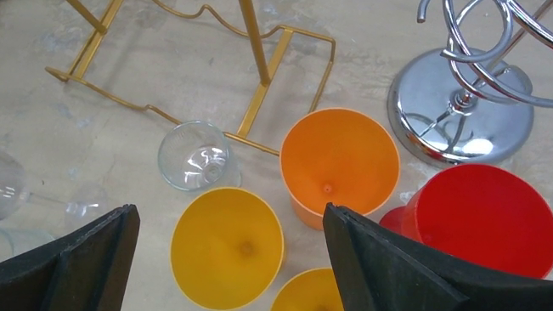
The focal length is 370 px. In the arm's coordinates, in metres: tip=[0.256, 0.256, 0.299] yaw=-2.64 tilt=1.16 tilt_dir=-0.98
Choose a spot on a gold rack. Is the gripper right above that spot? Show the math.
Gold rack: pixel (245, 0)
Going straight down, the gripper lands at: (270, 232)
Offset right in the picture ≈ -0.007 m
Offset up in the picture ≈ 0.165 m
Picture right, in the arm's axes = (cos(yaw), sin(yaw)) = (cos(-2.64), sin(-2.64)) = (-0.877, -0.481)
Picture up, in the arm's axes = (-sin(yaw), cos(yaw)) = (0.481, -0.877)
Move = offset right × picture right + offset up × picture up = -0.007 × (-0.877, -0.481) + 0.165 × (0.481, -0.877) = (0.086, -0.141) m
New position = tip + move = (0.256, 0.256) + (0.086, -0.141) = (0.342, 0.115) m
Distance to move = √(0.086² + (-0.141)²) = 0.165 m
Lined up (within 0.02 m)? 0.165 ≥ 0.02, so no
